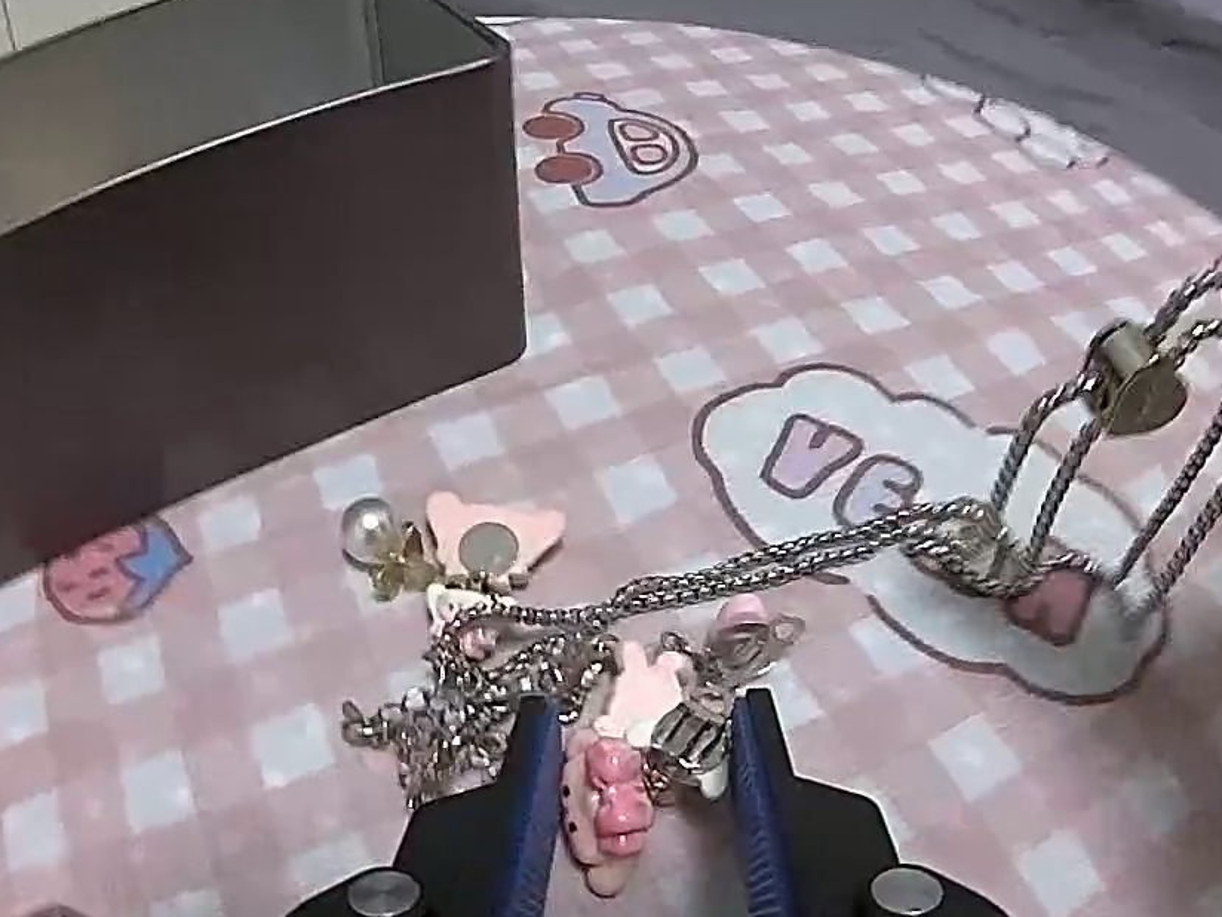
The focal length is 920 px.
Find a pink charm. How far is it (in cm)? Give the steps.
Location: (487, 543)
Edge pixels: (432, 530), (552, 550)
Size in the image = √((552 - 432)² + (550 - 530)²) = 122 px
Real size ≈ 2.1 cm
Depth = focal length × real size / size in the image = 920 × 2.1 / 122 = 15.8 cm
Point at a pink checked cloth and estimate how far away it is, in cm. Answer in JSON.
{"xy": [149, 684], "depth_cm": 13.4}
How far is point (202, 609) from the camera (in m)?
0.144
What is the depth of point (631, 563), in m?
0.155
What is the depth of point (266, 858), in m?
0.117
